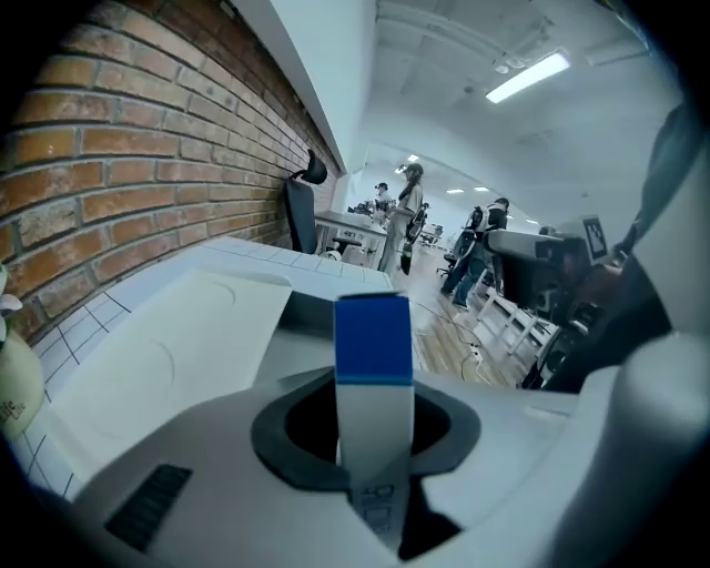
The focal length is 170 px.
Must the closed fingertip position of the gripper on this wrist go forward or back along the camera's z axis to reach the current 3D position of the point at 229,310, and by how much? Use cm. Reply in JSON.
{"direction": "forward", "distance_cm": 3.4}

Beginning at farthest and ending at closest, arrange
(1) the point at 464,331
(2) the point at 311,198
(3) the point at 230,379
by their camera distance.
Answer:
(1) the point at 464,331 → (2) the point at 311,198 → (3) the point at 230,379

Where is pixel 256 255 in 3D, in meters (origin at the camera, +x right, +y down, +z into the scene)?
(-0.289, -0.080, 0.435)

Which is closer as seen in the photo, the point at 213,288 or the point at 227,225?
the point at 213,288

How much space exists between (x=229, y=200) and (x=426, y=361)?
5.314ft

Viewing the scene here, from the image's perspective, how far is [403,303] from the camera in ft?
0.233

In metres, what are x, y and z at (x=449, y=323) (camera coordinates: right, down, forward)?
(1.135, 0.494, 1.888)

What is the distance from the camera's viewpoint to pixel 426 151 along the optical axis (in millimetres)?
2256

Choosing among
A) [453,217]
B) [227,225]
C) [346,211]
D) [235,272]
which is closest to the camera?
[235,272]

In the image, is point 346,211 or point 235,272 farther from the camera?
point 346,211

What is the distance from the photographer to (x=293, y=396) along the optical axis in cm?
6.7

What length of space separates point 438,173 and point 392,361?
17.486 feet

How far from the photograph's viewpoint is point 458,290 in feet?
8.030

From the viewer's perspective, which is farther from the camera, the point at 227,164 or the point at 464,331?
the point at 464,331

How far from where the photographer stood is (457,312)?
2205 mm

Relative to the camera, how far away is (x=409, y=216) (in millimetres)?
1598

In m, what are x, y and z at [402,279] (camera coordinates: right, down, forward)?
(0.752, -0.075, 2.781)

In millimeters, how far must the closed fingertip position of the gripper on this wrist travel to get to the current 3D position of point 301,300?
151

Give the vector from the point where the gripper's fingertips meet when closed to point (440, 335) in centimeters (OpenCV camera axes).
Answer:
(87.9, 50.4, 152.9)

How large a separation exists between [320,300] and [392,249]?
66.55 inches

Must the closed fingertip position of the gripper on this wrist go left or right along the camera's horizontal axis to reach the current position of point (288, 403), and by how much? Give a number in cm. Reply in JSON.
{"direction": "left", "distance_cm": 3.9}

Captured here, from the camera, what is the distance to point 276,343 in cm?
21.0

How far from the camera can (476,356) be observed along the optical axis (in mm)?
1431

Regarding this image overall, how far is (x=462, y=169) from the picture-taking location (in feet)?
7.701

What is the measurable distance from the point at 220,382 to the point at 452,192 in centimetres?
548.4

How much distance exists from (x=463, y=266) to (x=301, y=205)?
263.1 cm

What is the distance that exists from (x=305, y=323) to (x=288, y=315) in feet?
0.092
